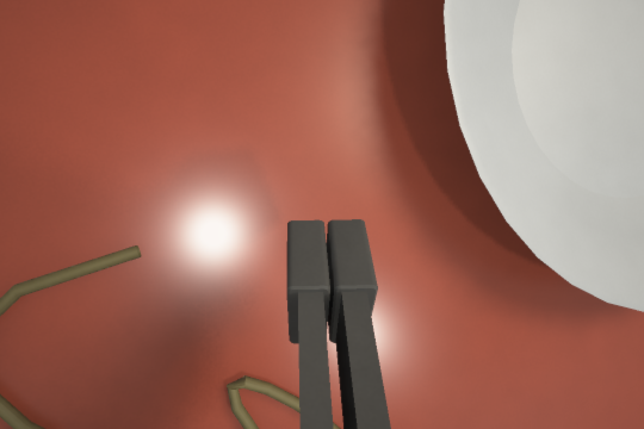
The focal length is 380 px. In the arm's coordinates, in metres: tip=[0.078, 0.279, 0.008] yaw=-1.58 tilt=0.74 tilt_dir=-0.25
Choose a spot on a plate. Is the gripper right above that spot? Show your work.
Plate: pixel (577, 134)
Spot straight below the gripper: (293, 236)
Error right in the image ≈ 0.119 m
Error up in the image ≈ 0.038 m
Image right, in the arm's axes = (cos(yaw), sin(yaw)) = (cos(-1.58), sin(-1.58)) = (-0.009, -1.000)
Image up, in the arm's axes = (-sin(yaw), cos(yaw)) = (1.000, -0.009)
Move = error right × image right + error up × image up = 0.119 × (-0.009, -1.000) + 0.038 × (1.000, -0.009) = (0.037, -0.119) m
Target = tip + move = (0.078, 0.279) + (0.037, -0.119) = (0.115, 0.160) m
Length of the move = √(0.037² + (-0.119)²) = 0.125 m
Lined up (within 0.02 m)? 0.125 ≥ 0.02, so no
